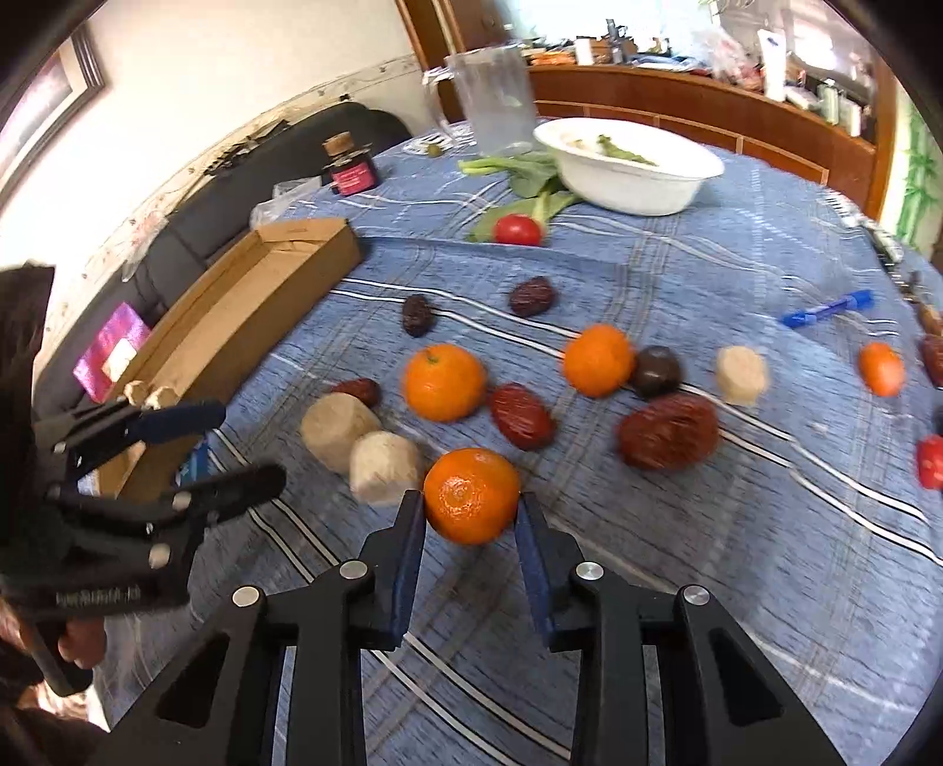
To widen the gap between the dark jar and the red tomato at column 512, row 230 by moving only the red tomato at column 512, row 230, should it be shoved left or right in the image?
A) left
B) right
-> B
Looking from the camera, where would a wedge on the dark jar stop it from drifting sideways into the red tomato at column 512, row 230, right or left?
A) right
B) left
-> A
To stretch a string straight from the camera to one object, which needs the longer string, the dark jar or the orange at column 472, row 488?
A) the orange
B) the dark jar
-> B
